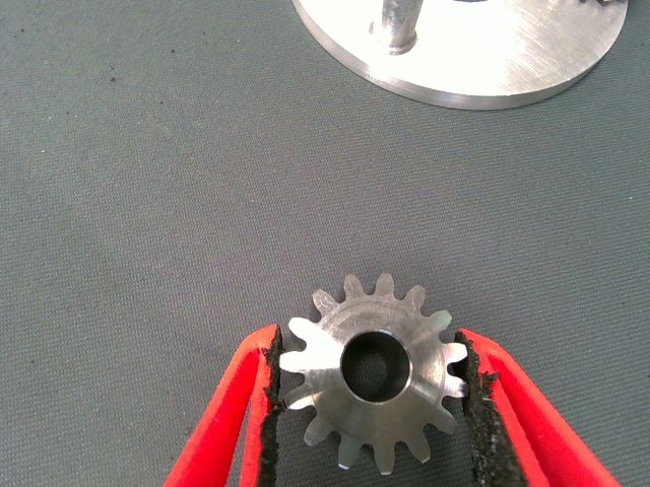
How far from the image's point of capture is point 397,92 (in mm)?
138

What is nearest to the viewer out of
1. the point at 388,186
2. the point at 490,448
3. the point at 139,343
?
the point at 490,448

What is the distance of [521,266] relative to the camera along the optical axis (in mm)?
121

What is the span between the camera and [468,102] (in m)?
0.136

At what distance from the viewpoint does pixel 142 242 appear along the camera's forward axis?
116mm

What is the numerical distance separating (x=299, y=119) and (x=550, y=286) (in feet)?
0.316

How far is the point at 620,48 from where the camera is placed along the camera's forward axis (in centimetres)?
15.4

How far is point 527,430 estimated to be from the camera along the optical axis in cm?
7.1

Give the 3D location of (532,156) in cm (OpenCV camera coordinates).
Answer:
(6.9, -3.1, 13.4)

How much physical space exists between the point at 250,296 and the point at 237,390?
1.52 inches

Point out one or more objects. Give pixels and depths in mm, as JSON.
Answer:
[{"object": "bright silvery gear", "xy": [374, 368], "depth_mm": 96}]

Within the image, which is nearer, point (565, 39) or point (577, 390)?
point (577, 390)

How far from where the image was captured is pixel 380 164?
12.9 centimetres

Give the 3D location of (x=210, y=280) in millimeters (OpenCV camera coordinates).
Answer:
(-35, 10, 113)

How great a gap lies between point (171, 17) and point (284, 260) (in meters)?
0.103

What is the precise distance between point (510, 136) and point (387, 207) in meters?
0.053

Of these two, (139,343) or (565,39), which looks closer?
(139,343)

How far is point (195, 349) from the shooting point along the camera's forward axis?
107mm
